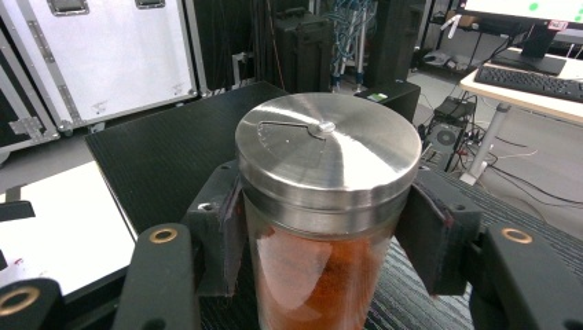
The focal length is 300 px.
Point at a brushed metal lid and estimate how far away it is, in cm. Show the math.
Location: (329, 147)
Edges: (239, 153), (420, 153)
Span in pixels = 420 − 239 = 181 px
Physical span ≈ 4.1 cm
Distance = focal length × physical span ÷ span in pixels = 300 × 4.1 ÷ 181 = 6.8 cm
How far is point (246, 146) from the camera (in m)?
0.07
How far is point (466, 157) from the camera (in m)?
1.70
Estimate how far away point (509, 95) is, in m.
0.92
